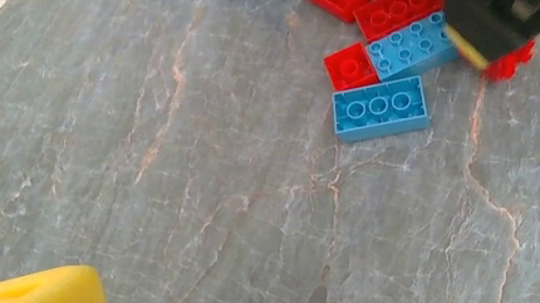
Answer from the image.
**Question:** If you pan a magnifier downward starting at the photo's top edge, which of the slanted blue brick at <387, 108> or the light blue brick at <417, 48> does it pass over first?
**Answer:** the light blue brick

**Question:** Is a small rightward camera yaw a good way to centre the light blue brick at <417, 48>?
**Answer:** yes

